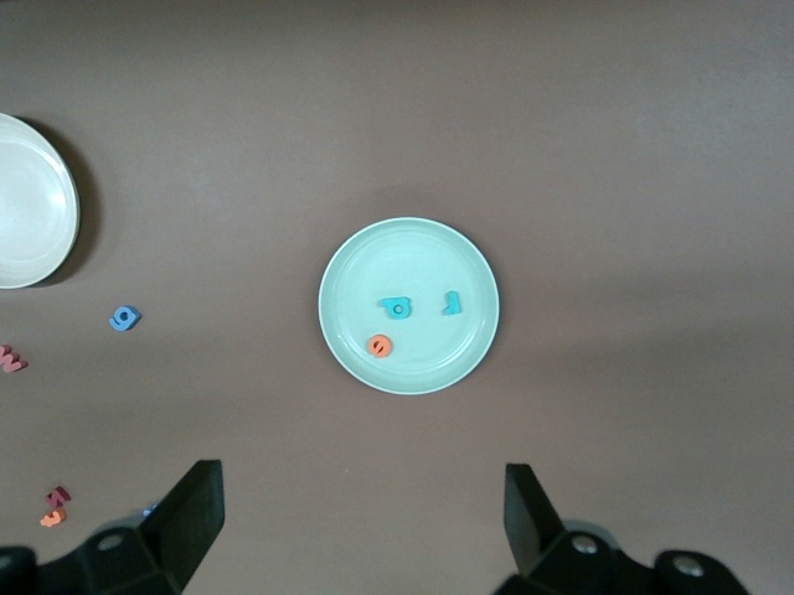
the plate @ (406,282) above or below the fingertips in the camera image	above
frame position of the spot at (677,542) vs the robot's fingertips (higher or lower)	lower
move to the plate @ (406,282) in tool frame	21 millimeters right / 35 millimeters up / 386 millimeters forward
